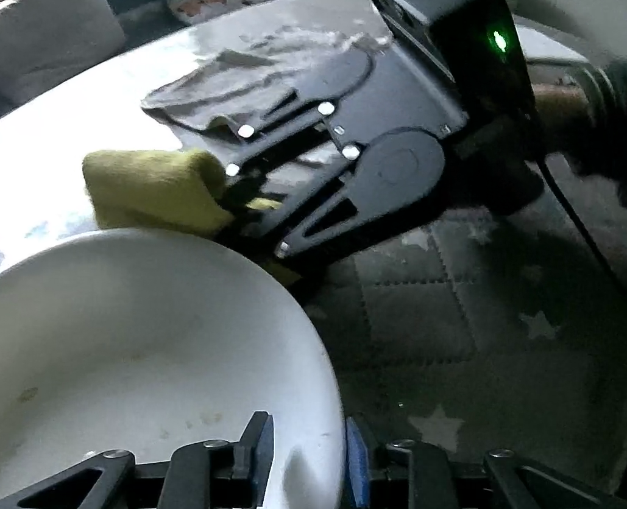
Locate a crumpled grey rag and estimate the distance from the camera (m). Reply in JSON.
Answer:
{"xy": [250, 79], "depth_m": 0.472}

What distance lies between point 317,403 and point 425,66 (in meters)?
0.165

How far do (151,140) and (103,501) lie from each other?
14.33 inches

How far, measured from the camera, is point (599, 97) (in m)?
0.216

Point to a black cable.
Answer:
[615, 279]

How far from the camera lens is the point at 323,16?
660 millimetres

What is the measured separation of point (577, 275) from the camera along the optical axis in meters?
0.259

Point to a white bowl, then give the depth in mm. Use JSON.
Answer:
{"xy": [109, 363], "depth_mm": 200}

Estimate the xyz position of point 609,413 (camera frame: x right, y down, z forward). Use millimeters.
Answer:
(155, 77, 190)

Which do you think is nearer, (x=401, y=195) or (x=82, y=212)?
(x=401, y=195)

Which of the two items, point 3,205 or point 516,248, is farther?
point 3,205

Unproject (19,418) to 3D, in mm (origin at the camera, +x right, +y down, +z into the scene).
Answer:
(-145, 76, 179)

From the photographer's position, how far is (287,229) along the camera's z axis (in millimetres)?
211

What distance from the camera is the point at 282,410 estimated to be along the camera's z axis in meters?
0.149

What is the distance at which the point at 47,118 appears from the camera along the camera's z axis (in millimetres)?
451

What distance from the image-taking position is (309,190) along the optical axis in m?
0.209

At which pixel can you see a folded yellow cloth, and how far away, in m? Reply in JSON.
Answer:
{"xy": [152, 188], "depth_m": 0.217}

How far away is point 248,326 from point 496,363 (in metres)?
0.128

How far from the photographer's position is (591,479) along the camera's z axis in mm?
166

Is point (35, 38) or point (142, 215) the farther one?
point (35, 38)

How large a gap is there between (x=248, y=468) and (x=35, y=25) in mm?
1788

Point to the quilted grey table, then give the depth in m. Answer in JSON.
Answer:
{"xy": [462, 310], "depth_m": 0.241}
